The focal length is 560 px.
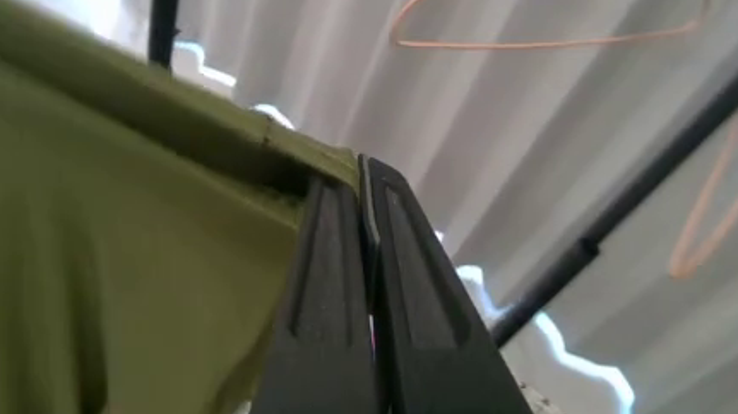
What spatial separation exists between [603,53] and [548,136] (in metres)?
0.21

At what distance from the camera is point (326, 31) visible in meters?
1.50

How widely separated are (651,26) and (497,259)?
2.204 feet

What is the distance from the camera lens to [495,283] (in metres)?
1.53

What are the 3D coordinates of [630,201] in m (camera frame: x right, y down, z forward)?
(0.270, -0.007, 0.608)

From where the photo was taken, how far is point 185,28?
5.853ft

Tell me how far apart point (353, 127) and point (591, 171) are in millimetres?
621

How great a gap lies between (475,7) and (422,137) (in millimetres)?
366

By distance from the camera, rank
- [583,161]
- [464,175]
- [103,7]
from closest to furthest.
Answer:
[583,161] < [464,175] < [103,7]

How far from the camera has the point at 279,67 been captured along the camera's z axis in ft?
5.51

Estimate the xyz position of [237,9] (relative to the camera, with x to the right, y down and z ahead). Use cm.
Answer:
(-40.6, -60.6, 164.8)

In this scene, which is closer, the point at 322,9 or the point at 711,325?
the point at 711,325

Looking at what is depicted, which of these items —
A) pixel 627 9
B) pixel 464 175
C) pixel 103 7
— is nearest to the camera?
pixel 627 9

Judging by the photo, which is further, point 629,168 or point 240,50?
point 240,50

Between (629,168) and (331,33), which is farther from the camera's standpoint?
(331,33)

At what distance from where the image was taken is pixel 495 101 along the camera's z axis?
1.33 metres

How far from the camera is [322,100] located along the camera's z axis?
5.312ft

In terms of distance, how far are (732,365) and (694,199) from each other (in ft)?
1.30

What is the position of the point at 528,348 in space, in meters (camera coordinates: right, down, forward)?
(0.405, 0.364, 1.496)

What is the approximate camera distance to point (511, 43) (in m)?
1.25

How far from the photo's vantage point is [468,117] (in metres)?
1.38

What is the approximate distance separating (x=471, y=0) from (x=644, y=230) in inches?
24.76

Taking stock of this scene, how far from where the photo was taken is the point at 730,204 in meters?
1.11
